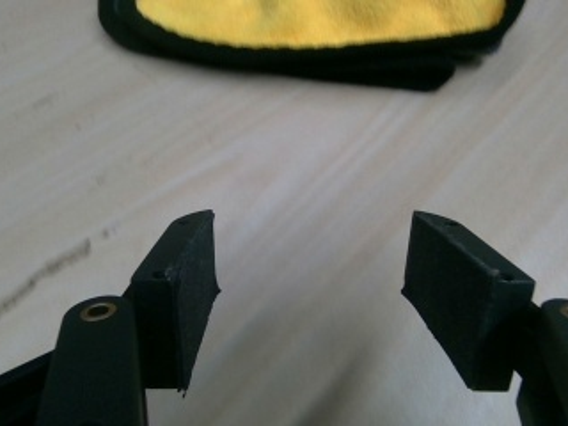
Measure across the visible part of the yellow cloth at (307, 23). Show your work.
Physical size ≈ 16.3 cm
Edge pixels: (157, 23), (494, 23)
Size in pixels = 494 - 157 = 337 px
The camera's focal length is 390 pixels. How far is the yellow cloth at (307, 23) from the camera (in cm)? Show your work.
Depth = focal length · physical size / size in pixels = 390 · 16.3 / 337 = 18.9 cm
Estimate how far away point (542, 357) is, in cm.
6.4
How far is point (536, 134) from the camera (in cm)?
16.8
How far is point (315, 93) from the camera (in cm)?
18.2
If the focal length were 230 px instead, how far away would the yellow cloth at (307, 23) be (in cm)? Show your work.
Depth = focal length · physical size / size in pixels = 230 · 16.3 / 337 = 11.1 cm
